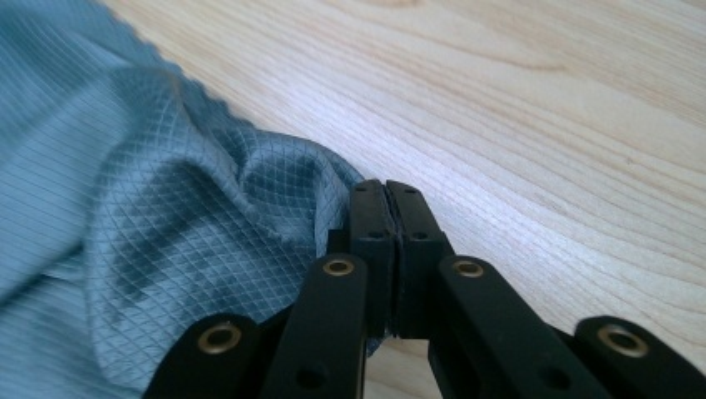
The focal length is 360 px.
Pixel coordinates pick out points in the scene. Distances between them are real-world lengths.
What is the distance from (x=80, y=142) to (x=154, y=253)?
0.165 feet

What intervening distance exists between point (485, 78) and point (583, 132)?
0.042m

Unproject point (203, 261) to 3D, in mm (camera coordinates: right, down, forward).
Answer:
(-41, 17, 99)

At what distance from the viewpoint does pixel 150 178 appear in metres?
0.097

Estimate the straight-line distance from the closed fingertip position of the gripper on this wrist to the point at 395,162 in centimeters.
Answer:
2.9

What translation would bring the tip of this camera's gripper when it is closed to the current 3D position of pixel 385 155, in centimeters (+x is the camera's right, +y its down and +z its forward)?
(0.3, -2.3, 2.1)

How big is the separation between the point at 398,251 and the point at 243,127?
0.234ft

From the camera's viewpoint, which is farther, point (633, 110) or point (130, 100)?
point (633, 110)

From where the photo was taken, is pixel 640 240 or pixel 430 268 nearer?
pixel 430 268

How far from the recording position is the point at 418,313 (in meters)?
0.079

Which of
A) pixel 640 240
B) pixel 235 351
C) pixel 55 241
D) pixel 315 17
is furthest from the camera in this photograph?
pixel 315 17

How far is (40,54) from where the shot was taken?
0.413 ft

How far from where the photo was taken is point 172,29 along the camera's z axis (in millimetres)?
149

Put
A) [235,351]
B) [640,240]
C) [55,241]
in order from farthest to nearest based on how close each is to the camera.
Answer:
[640,240]
[55,241]
[235,351]

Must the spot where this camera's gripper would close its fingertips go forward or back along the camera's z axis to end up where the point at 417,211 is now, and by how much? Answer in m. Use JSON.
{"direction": "back", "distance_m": 0.025}

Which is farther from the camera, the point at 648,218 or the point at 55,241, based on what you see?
the point at 648,218

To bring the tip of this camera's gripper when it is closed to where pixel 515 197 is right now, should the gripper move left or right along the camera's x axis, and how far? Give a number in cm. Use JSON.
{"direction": "right", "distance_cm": 4.9}

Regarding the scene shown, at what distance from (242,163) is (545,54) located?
0.411 feet

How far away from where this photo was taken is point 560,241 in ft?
0.408

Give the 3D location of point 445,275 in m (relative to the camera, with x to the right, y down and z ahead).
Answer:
(0.018, 0.015, 0.069)

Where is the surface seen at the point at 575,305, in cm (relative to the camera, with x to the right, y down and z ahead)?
(7.4, 3.5, 11.9)

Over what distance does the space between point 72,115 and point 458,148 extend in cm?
13.0

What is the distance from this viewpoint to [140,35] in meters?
0.149

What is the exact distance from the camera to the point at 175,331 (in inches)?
3.68

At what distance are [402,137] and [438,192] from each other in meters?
0.025

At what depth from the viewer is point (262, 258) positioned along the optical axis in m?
0.100

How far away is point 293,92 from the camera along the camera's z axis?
0.141 metres
